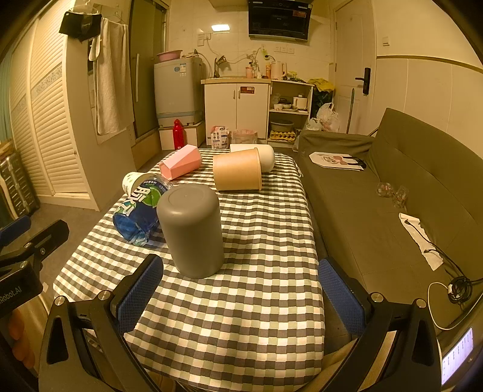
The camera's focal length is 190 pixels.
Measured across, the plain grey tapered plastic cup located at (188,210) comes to 63 millimetres.
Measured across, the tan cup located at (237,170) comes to 87 millimetres.
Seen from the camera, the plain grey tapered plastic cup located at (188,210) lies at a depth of 172 millimetres.
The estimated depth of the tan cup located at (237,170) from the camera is 338 millimetres.
